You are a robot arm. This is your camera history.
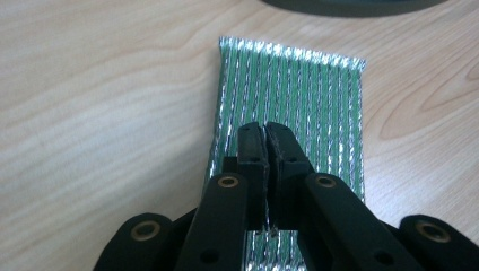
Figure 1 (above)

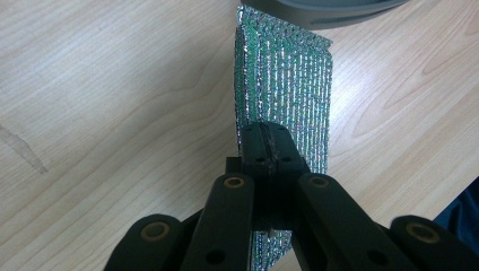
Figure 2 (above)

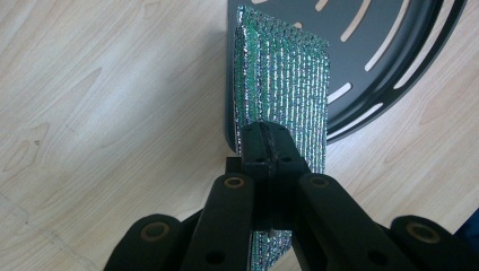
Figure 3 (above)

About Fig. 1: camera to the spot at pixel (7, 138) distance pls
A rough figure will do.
Around 13 centimetres
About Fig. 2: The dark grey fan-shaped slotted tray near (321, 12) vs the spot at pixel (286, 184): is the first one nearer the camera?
No
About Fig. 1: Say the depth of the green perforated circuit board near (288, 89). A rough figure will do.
Around 15 centimetres
